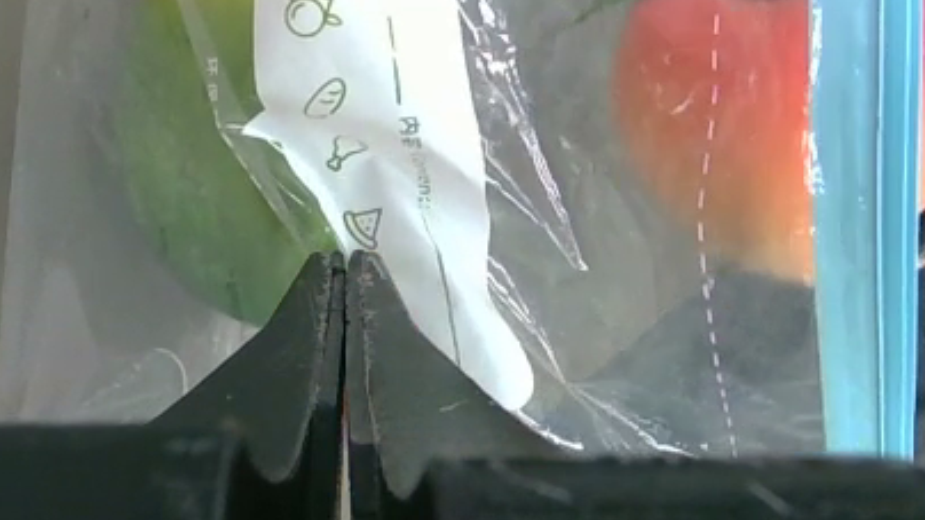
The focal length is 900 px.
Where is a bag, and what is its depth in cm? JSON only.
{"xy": [351, 60], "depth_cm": 14.5}
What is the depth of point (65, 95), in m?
0.212
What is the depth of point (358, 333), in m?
0.107
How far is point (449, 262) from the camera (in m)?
0.143
